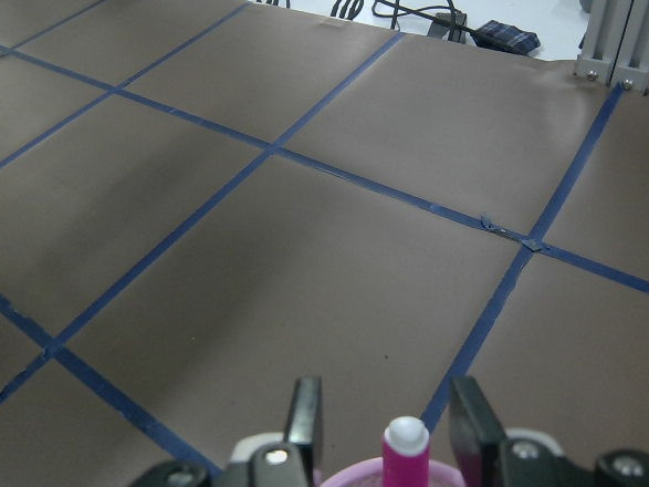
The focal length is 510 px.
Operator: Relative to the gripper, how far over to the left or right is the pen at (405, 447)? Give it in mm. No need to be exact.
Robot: right by 7 millimeters
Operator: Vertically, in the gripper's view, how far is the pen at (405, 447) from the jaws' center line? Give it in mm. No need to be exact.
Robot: down by 14 millimeters
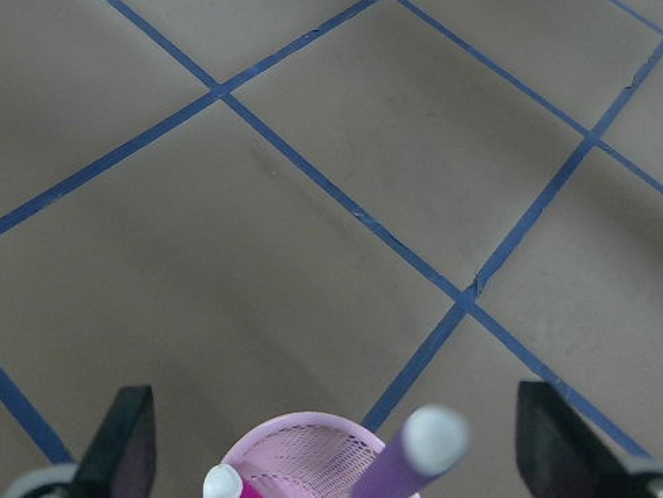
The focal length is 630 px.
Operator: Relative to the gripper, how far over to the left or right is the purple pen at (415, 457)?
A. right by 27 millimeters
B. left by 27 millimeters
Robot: A
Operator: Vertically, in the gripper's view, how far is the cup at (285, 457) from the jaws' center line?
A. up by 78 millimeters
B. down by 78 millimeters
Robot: B
